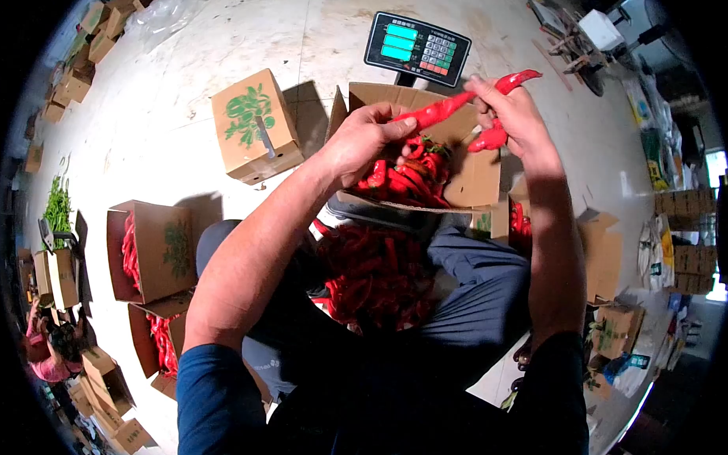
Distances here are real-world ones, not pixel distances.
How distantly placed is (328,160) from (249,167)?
0.455 m

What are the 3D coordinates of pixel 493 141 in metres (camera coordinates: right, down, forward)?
(0.159, -0.107, 0.254)

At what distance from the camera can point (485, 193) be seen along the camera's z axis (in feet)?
1.428

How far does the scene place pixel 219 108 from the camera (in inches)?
22.28

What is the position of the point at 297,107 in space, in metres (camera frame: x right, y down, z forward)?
(-0.244, -0.436, 0.777)

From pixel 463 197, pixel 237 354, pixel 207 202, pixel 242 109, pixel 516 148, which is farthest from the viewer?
pixel 207 202

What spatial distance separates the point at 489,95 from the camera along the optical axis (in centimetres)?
23.6

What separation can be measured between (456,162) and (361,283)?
413 mm

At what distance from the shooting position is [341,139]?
0.829 feet

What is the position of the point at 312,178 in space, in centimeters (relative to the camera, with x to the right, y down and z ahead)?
(-5.5, -5.3, 25.4)

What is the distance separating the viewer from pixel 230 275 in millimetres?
222

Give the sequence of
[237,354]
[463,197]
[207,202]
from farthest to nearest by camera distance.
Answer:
[207,202] > [463,197] > [237,354]

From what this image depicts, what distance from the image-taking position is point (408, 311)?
69.8 centimetres

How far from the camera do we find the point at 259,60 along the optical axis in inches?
29.74

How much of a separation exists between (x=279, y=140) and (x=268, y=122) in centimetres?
6.7

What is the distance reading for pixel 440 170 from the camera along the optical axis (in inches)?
22.91

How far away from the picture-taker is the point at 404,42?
439 millimetres

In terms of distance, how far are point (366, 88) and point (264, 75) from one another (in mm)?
402

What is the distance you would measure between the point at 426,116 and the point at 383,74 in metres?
0.629

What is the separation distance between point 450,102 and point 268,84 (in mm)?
555

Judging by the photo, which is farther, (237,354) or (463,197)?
(463,197)

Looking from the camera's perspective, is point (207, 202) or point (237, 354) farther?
point (207, 202)
